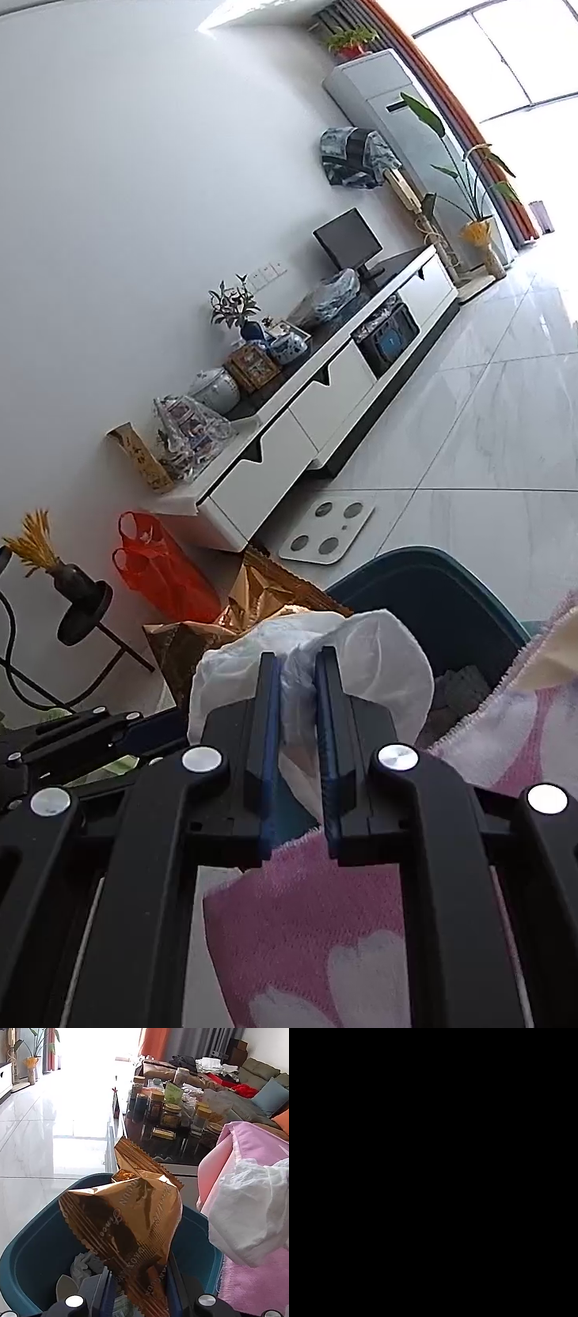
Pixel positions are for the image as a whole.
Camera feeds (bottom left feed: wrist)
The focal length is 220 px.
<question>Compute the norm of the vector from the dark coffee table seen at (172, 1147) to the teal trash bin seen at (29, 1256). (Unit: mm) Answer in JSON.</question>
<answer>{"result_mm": 820}</answer>
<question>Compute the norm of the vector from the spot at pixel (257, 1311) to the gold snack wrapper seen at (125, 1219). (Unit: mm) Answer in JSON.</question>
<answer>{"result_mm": 118}</answer>
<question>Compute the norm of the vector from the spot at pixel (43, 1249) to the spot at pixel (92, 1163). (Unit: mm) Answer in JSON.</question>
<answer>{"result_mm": 1204}</answer>
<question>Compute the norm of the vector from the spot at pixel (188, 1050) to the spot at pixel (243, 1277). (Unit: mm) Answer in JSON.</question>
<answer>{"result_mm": 3685}</answer>
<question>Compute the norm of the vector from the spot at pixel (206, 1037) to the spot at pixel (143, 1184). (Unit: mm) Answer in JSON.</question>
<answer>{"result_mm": 3737}</answer>
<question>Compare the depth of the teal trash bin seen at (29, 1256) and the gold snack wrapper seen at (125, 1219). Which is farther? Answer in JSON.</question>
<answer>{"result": "teal trash bin"}</answer>
